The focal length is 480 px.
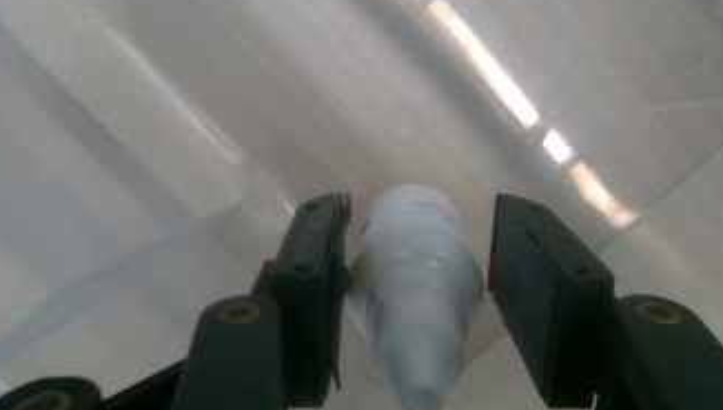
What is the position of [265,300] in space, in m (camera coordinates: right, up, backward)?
(-0.014, -0.014, -0.073)

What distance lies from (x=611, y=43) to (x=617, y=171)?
0.133 ft

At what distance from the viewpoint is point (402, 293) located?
0.267 ft

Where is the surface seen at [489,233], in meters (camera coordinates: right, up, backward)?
(0.042, -0.010, -0.160)

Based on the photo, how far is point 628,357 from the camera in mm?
62

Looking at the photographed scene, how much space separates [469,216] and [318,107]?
0.06 m

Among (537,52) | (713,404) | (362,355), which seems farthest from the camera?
(362,355)

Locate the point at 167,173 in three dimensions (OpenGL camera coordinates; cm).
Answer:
(-6.3, 1.0, -15.9)

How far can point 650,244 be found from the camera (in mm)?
159

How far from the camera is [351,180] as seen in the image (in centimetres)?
15.7

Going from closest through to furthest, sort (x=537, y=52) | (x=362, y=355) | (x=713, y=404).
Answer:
(x=713, y=404) → (x=537, y=52) → (x=362, y=355)

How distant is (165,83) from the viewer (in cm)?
15.3

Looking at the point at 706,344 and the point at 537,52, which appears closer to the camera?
the point at 706,344

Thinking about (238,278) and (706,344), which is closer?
(706,344)

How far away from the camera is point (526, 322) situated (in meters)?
0.08

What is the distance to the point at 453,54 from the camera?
148mm

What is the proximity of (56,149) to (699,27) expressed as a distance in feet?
0.68

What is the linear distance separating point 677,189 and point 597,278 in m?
0.11

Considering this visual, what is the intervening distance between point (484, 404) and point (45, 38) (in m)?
0.19

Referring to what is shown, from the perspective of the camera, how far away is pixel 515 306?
0.291 ft

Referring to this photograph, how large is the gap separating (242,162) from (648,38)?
13.3cm

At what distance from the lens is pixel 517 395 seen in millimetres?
171

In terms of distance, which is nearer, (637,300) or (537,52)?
(637,300)
